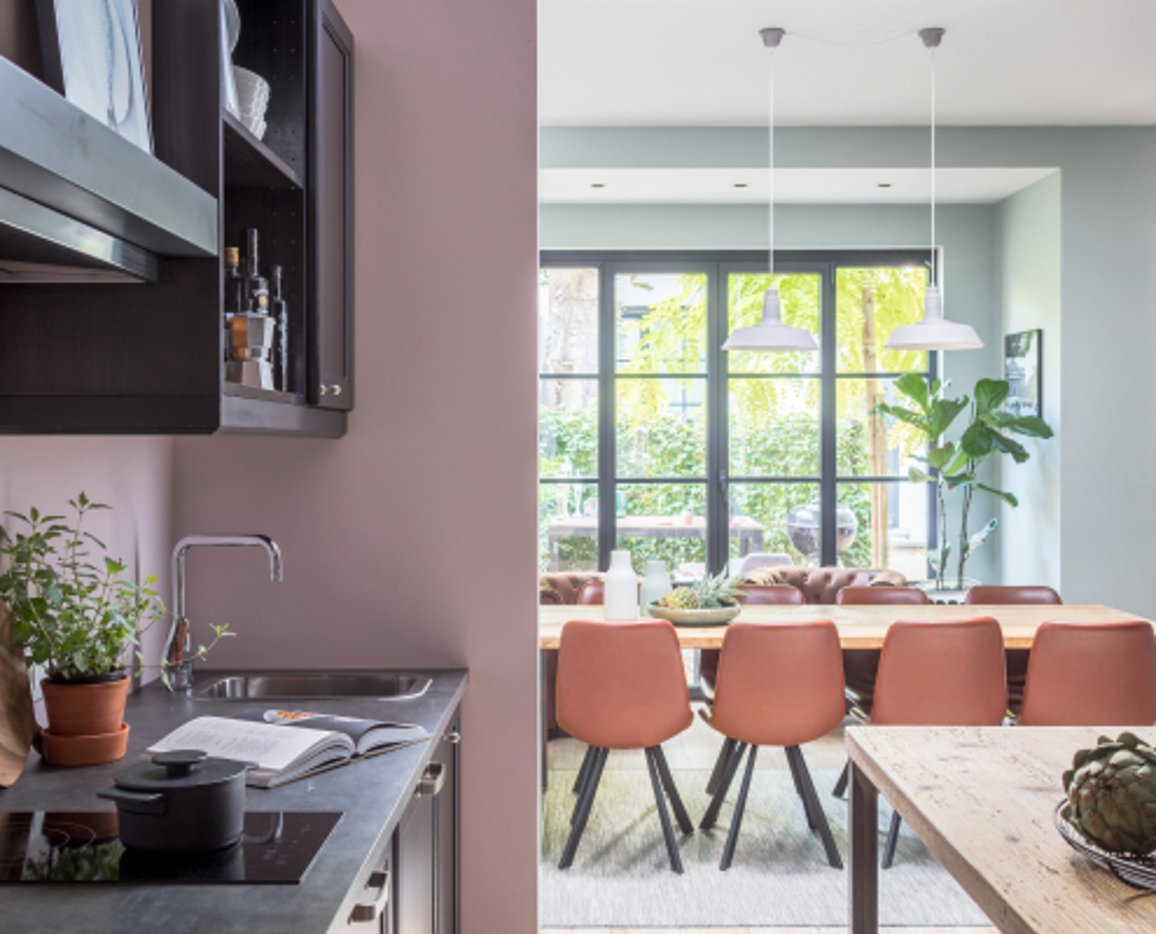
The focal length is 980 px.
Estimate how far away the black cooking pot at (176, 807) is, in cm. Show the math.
Opposite edges: (97, 794), (245, 799)
True span ≈ 17.3 cm
Span in the image = sqrt((245 - 97)^2 + (799 - 794)^2) = 148 px
Distance from the camera = focal length * true span / span in the image = 980 * 17.3 / 148 = 114.6 cm
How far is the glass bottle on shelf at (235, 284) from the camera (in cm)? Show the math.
Opposite edges: (234, 246), (234, 313)
True span ≈ 11.6 cm
Span in the image = 313 - 246 = 67 px
Distance from the camera = focal length * true span / span in the image = 980 * 11.6 / 67 = 169.7 cm
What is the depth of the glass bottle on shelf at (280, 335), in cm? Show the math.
Opposite edges: (276, 264), (283, 392)
True span ≈ 23.4 cm
Span in the image = sqrt((283 - 276)^2 + (392 - 264)^2) = 128 px
Distance from the camera = focal length * true span / span in the image = 980 * 23.4 / 128 = 179.2 cm
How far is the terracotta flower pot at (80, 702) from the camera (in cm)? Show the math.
Opposite edges: (41, 687), (128, 685)
True span ≈ 13.2 cm
Span in the image = sqrt((128 - 41)^2 + (687 - 685)^2) = 87 px
Distance from the camera = focal length * true span / span in the image = 980 * 13.2 / 87 = 148.7 cm
